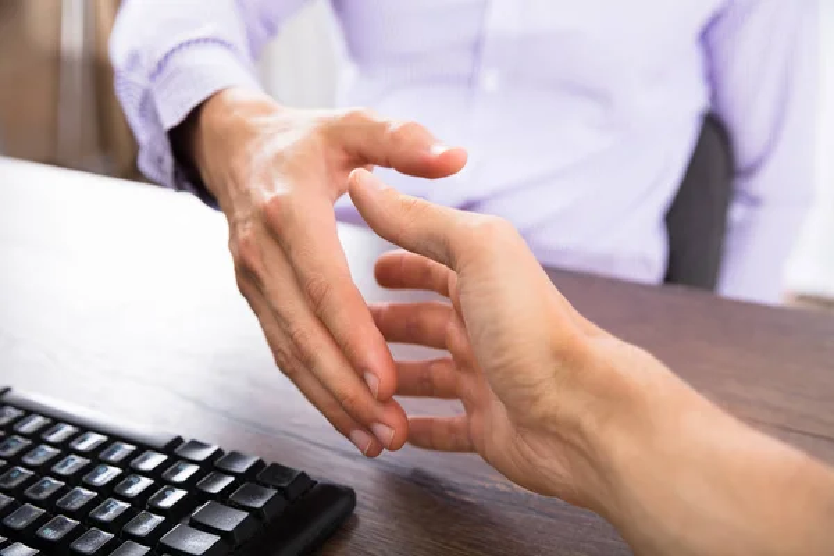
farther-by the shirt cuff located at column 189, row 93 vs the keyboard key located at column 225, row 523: 236 millimeters
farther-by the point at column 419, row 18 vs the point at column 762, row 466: 475 millimeters
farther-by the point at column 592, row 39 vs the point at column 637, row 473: 439 millimeters
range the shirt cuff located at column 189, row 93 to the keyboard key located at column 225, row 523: 296 millimeters
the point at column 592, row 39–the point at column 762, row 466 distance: 502 millimeters
